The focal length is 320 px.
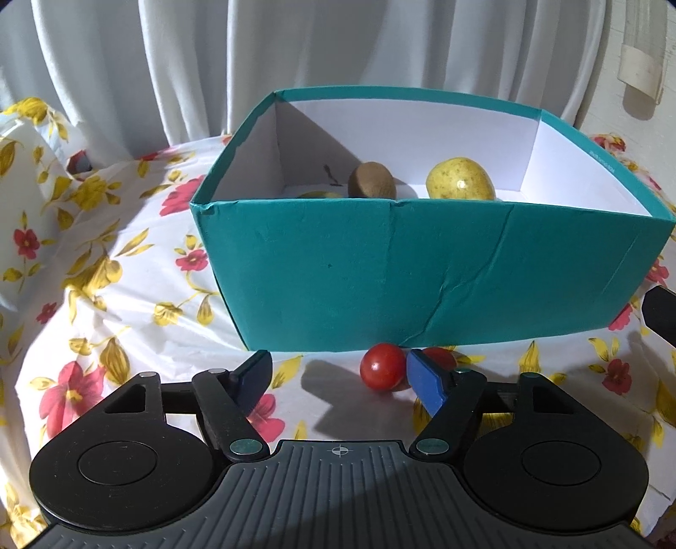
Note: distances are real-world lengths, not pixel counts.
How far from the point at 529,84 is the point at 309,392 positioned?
0.630 metres

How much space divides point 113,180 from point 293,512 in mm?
472

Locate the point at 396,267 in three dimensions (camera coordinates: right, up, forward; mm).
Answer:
(25, 5, 130)

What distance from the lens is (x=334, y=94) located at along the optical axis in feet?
0.839

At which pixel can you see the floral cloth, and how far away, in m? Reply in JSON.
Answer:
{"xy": [127, 262], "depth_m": 0.252}

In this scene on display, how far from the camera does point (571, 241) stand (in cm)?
12.0

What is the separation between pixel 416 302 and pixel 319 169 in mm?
214

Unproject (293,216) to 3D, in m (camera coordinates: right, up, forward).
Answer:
(-0.016, 0.023, 0.112)

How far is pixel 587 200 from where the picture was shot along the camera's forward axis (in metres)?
0.213

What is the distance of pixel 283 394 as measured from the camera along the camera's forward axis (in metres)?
0.169

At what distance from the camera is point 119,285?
0.756 feet

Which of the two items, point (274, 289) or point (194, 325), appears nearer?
point (274, 289)

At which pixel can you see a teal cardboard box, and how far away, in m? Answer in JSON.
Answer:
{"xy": [423, 270], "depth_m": 0.132}

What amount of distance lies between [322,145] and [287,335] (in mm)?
205

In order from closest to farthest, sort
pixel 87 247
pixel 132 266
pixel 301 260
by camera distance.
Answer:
1. pixel 301 260
2. pixel 132 266
3. pixel 87 247

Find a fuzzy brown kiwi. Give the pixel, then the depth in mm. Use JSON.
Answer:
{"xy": [372, 180], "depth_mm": 264}

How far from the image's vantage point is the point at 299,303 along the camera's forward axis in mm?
148

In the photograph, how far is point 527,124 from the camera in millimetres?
263

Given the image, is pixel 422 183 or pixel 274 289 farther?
pixel 422 183

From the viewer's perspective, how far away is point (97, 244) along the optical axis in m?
0.275
